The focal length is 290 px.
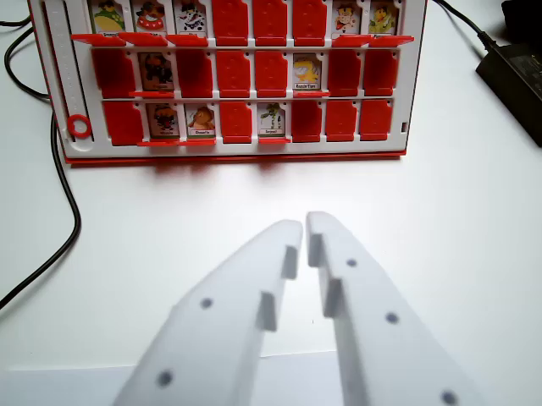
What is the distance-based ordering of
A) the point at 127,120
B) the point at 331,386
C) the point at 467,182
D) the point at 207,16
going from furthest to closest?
the point at 467,182
the point at 127,120
the point at 207,16
the point at 331,386

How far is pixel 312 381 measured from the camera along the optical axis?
0.200 m

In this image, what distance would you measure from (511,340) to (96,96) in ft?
1.242

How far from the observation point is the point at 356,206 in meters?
0.264

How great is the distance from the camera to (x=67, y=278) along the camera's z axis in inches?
8.71

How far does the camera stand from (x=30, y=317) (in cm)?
20.7

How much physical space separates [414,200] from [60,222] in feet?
1.000

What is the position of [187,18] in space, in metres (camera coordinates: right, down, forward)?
(-0.069, -0.140, 0.233)

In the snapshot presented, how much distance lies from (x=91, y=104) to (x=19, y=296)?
0.515ft

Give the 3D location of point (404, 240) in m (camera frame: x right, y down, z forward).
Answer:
(0.111, 0.040, 0.252)

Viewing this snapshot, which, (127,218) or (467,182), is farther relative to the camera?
(467,182)

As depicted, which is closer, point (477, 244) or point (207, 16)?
point (207, 16)

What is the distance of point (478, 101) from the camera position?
329 mm

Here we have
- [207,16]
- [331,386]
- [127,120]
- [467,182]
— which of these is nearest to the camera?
[331,386]

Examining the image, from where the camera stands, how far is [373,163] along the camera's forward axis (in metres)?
0.286

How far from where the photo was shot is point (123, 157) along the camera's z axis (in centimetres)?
26.2

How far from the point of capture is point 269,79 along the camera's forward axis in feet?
0.820

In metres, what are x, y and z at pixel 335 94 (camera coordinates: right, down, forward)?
(0.054, -0.089, 0.259)

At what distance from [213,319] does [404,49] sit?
272 millimetres

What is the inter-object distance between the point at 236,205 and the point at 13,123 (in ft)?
0.761

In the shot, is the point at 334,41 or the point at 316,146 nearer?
the point at 334,41

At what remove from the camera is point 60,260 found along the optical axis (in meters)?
0.227

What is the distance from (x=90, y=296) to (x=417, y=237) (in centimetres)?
26.4
